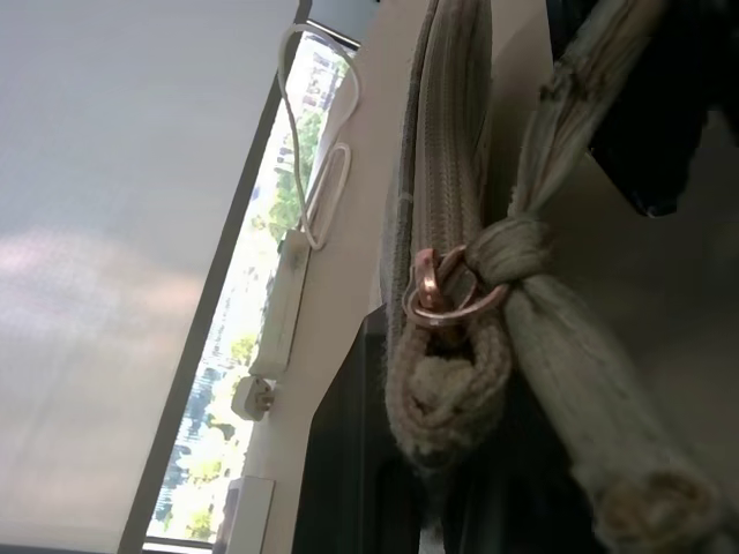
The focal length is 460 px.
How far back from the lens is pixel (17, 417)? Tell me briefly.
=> Somewhere near 61.2 centimeters.
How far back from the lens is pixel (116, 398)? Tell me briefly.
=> Somewhere near 67.6 centimeters.
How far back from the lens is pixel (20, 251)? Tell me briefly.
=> Somewhere near 67.2 centimeters.
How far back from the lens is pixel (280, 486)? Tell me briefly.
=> Somewhere near 36.9 centimeters.
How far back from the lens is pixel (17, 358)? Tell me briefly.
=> Somewhere near 63.2 centimeters.
